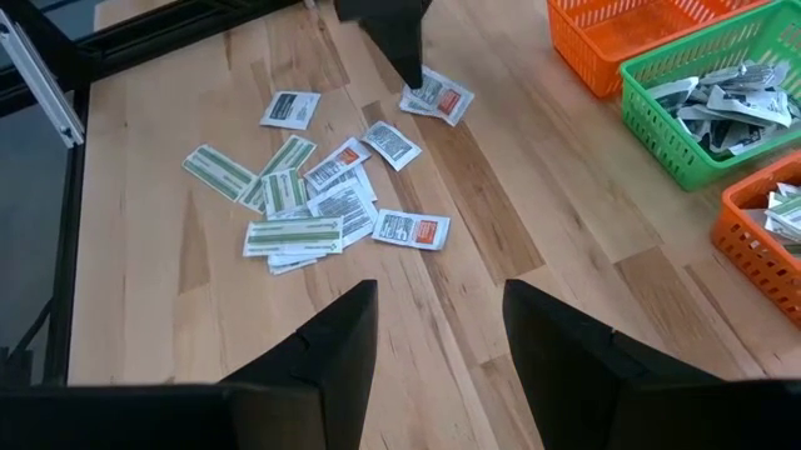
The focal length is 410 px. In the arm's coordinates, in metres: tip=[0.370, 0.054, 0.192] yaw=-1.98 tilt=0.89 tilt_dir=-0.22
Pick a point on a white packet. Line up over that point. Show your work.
White packet: at (413, 230)
Spot straight below the gripper: (487, 389)
Offset right in the image ≈ -0.050 m
Offset up in the image ≈ 0.128 m
Image right, in the arm's axes = (cos(yaw), sin(yaw)) = (cos(-1.98), sin(-1.98)) = (-0.398, -0.917)
Image up, in the arm's axes = (-sin(yaw), cos(yaw)) = (0.917, -0.398)
Move = offset right · image right + offset up · image up = -0.050 · (-0.398, -0.917) + 0.128 · (0.917, -0.398) = (0.137, -0.005) m
Goal = tip + move = (0.370, 0.054) + (0.137, -0.005) = (0.507, 0.049) m
Distance to move = √(0.137² + (-0.005)²) = 0.137 m
Already lined up (within 0.02 m)? 0.137 ≥ 0.02, so no
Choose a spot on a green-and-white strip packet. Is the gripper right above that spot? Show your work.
Green-and-white strip packet: at (229, 179)
Spot straight below the gripper: (487, 389)
Offset right in the image ≈ -0.238 m
Offset up in the image ≈ 0.201 m
Image right, in the arm's axes = (cos(yaw), sin(yaw)) = (cos(-1.98), sin(-1.98)) = (-0.398, -0.917)
Image up, in the arm's axes = (-sin(yaw), cos(yaw)) = (0.917, -0.398)
Move = offset right · image right + offset up · image up = -0.238 · (-0.398, -0.917) + 0.201 · (0.917, -0.398) = (0.279, 0.138) m
Goal = tip + move = (0.370, 0.054) + (0.279, 0.138) = (0.649, 0.192) m
Distance to move = √(0.279² + 0.138²) = 0.311 m
Lined up (within 0.02 m)? 0.311 ≥ 0.02, so no
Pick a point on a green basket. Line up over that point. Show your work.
Green basket: at (757, 36)
Spot straight below the gripper: (487, 389)
Offset right in the image ≈ 0.253 m
Offset up in the image ≈ 0.271 m
Image right, in the arm's axes = (cos(yaw), sin(yaw)) = (cos(-1.98), sin(-1.98)) = (-0.398, -0.917)
Image up, in the arm's axes = (-sin(yaw), cos(yaw)) = (0.917, -0.398)
Move = offset right · image right + offset up · image up = 0.253 · (-0.398, -0.917) + 0.271 · (0.917, -0.398) = (0.148, -0.340) m
Goal = tip + move = (0.370, 0.054) + (0.148, -0.340) = (0.518, -0.286) m
Distance to move = √(0.148² + (-0.340)²) = 0.371 m
Already lined up (within 0.02 m)? 0.371 ≥ 0.02, so no
